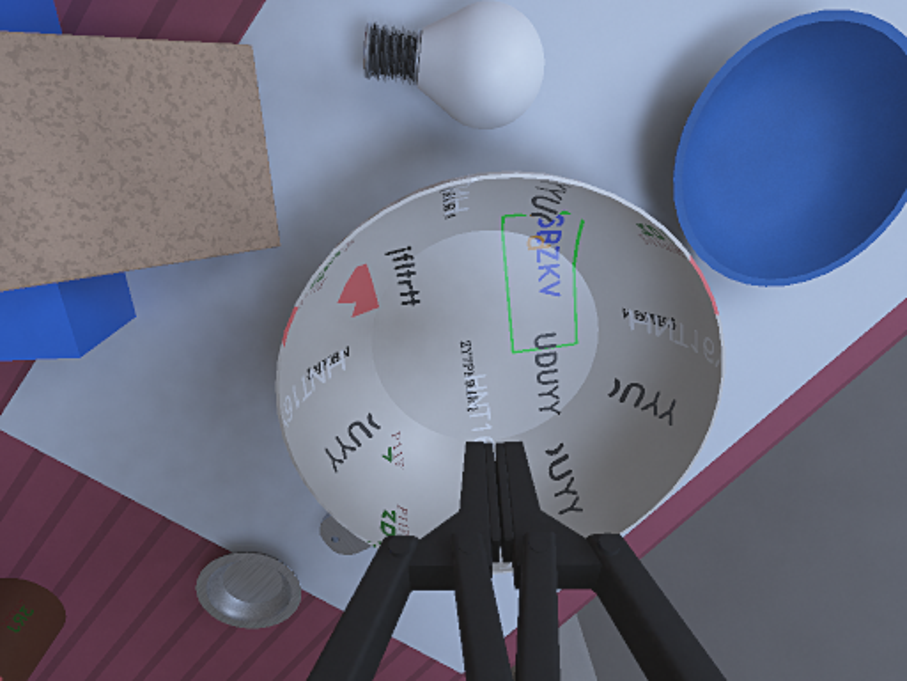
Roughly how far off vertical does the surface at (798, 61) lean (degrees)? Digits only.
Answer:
48
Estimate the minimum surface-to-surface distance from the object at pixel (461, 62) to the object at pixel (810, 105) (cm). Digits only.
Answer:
5
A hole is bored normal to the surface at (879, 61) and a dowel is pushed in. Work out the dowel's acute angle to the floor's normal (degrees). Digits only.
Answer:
58
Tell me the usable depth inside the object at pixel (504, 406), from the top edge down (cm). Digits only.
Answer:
5
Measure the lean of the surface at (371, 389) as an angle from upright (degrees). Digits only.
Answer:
50
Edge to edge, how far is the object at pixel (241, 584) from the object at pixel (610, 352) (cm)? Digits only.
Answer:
8
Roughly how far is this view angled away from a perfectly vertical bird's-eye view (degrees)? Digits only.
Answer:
23
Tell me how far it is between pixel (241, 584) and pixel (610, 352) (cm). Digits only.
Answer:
22
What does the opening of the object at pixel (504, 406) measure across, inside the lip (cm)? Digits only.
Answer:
15
